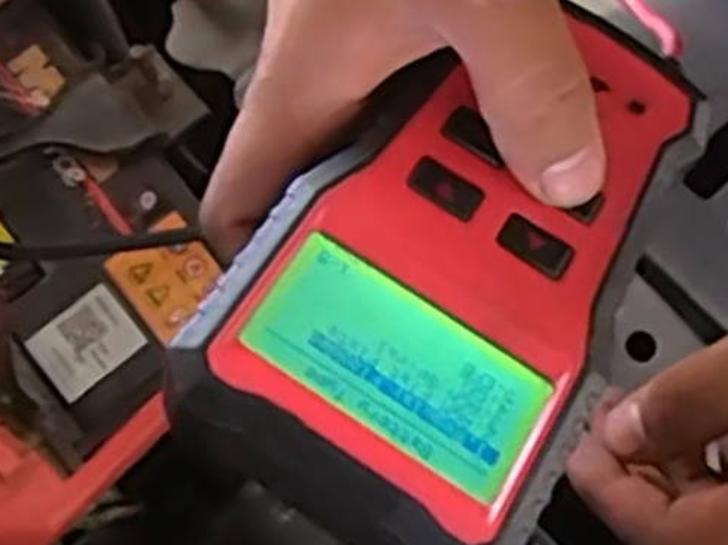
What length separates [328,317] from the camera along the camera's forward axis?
0.249 metres

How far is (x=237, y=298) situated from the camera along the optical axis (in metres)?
0.241

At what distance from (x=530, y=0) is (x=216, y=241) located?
0.099m

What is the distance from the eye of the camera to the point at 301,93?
26.6 centimetres

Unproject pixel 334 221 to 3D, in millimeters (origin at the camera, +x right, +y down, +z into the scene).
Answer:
(-7, -12, 255)

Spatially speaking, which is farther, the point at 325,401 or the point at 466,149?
the point at 466,149

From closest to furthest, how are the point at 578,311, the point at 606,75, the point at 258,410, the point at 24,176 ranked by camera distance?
the point at 258,410 → the point at 578,311 → the point at 606,75 → the point at 24,176

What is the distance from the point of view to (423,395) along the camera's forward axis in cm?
24.7

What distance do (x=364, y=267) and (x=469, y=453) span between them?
0.154ft

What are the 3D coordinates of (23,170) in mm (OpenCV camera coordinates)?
(-119, -36, 394)

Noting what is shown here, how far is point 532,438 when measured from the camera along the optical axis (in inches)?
9.64

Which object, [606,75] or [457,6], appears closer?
[457,6]

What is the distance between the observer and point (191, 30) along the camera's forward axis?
43.1 centimetres

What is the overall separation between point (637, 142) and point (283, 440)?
0.389 ft

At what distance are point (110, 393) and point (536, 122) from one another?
0.192 m

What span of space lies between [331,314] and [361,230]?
0.85 inches

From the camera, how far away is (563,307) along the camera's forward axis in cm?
25.8

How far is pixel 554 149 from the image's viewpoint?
254 mm

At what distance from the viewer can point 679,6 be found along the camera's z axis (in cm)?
45.7

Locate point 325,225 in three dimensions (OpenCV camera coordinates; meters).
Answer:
(-0.009, -0.011, 0.255)

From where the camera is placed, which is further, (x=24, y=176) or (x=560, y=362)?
(x=24, y=176)

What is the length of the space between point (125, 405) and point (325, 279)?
149 millimetres

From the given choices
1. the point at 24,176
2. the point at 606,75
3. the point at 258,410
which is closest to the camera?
the point at 258,410
